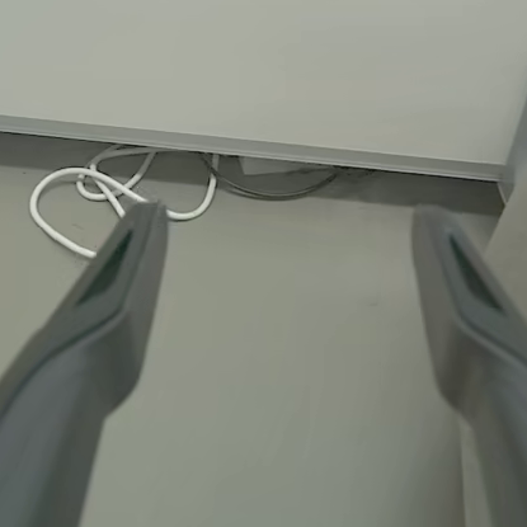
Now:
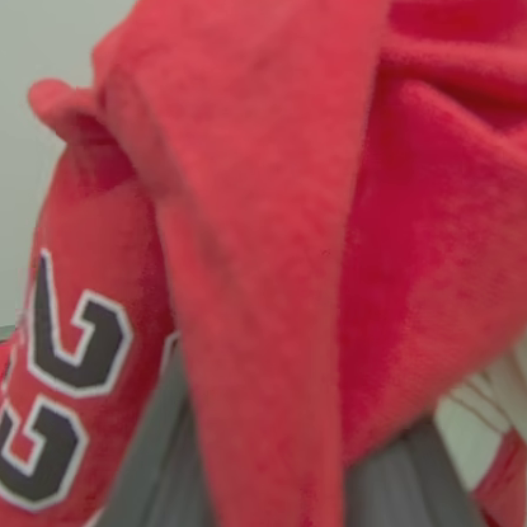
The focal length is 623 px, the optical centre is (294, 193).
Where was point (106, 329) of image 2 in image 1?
moved
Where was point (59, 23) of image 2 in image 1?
out of view
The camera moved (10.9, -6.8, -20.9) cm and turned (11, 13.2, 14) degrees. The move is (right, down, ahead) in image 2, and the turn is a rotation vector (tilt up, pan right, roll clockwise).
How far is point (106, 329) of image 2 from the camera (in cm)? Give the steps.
In image 1: it moved, so can't triangulate
Estimated depth ≈ 8.8 cm
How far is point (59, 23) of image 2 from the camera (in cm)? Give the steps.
In image 1: out of view, so can't triangulate
Estimated depth ≈ 66.2 cm
